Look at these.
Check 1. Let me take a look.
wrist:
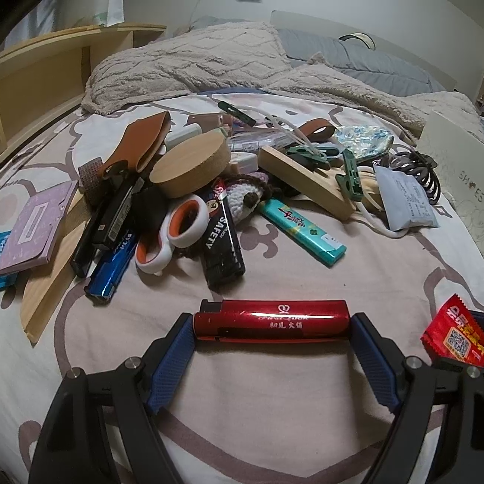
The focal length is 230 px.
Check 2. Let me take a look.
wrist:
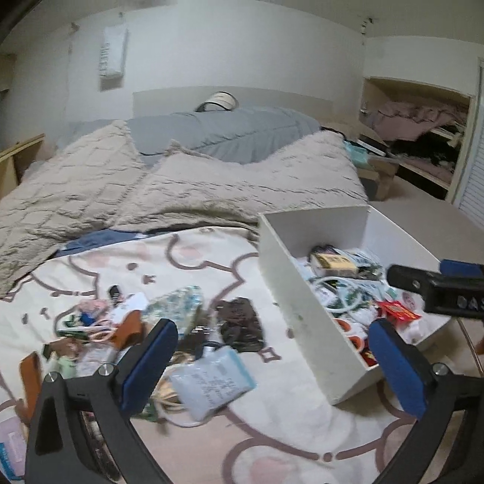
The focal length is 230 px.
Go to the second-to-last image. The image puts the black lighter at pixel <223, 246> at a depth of 14.0 cm.
